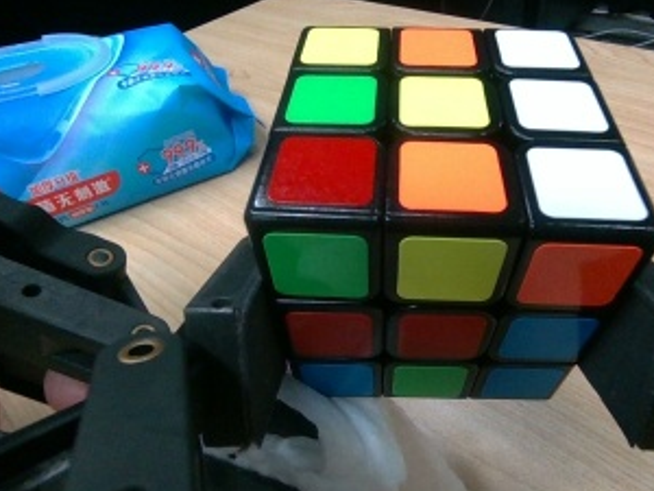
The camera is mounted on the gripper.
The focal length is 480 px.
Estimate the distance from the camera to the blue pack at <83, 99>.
27.1cm
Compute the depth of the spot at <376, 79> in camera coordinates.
7.9cm
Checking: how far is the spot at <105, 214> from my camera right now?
30.2cm
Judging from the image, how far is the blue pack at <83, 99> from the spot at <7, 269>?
20.1cm
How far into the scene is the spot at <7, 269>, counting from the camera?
10.1cm
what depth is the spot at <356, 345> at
8.7cm
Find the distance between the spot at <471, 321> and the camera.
7.7cm
